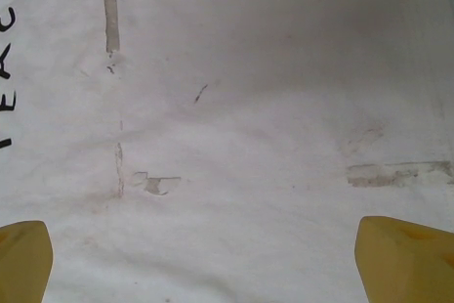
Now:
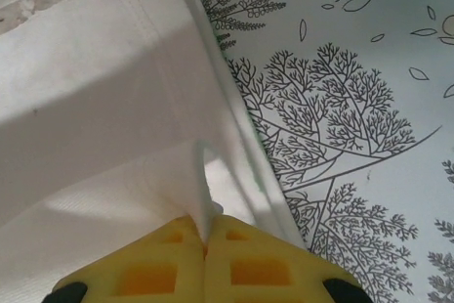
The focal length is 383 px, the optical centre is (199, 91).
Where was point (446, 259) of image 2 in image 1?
out of view
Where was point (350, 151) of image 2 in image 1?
out of view
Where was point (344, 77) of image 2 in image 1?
out of view
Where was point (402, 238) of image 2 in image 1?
out of view
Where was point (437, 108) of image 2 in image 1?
out of view
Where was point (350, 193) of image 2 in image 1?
out of view
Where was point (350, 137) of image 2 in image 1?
out of view
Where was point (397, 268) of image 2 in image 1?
out of view
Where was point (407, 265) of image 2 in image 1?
out of view
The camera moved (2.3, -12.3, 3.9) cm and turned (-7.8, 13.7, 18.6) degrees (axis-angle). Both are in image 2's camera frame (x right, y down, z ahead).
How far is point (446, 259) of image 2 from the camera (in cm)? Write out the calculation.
Match in image 1: out of view, so can't triangulate
Estimated depth: about 13.2 cm
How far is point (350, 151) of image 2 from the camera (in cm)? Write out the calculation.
Match in image 1: out of view, so can't triangulate
Estimated depth: about 13.6 cm
